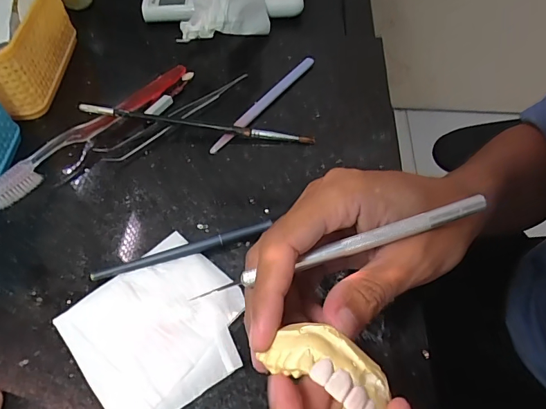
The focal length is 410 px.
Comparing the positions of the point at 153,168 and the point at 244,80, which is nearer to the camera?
the point at 153,168

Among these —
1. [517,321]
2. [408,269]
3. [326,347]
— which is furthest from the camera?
[517,321]

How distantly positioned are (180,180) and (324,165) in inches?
4.38

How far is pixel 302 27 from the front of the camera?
0.464m

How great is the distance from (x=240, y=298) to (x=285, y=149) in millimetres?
134

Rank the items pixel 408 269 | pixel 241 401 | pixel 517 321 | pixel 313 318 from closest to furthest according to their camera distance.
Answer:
1. pixel 408 269
2. pixel 313 318
3. pixel 241 401
4. pixel 517 321

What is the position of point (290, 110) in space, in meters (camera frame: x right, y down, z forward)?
(0.015, -0.082, 0.357)

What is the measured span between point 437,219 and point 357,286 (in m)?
0.050

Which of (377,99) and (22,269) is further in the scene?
(377,99)

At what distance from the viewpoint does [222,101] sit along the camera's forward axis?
0.356 metres

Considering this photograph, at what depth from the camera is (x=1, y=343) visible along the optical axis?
246 mm

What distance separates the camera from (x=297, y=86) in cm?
37.3

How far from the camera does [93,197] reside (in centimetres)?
30.6

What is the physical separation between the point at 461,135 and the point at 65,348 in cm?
47.8

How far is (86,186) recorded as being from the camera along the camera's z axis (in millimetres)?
311

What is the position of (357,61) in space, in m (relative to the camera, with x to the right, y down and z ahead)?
(0.080, -0.135, 0.391)

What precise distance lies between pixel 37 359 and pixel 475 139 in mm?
503

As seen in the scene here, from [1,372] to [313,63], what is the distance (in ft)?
1.095

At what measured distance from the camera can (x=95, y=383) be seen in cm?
22.9

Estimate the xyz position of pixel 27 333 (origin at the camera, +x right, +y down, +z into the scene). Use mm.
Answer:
(-148, 78, 249)

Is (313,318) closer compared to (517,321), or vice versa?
(313,318)

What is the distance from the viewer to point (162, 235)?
28.6 centimetres

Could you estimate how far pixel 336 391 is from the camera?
0.138 m
